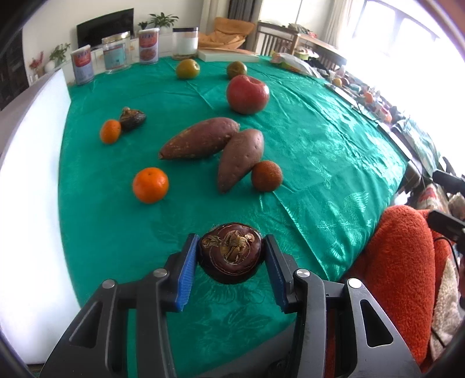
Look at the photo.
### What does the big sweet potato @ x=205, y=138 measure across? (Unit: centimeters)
3.7 centimeters

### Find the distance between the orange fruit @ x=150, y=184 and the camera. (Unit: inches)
5.7 inches

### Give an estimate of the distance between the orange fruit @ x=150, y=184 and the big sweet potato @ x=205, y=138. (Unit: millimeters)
72 millimeters

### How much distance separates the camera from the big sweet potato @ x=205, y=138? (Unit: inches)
6.9 inches

